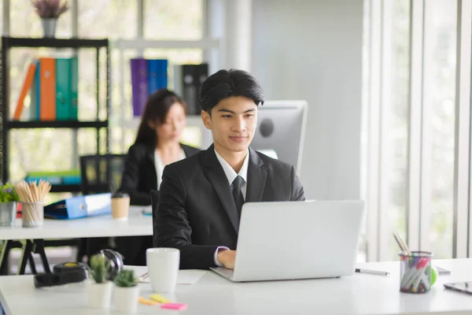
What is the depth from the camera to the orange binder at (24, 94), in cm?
461.7
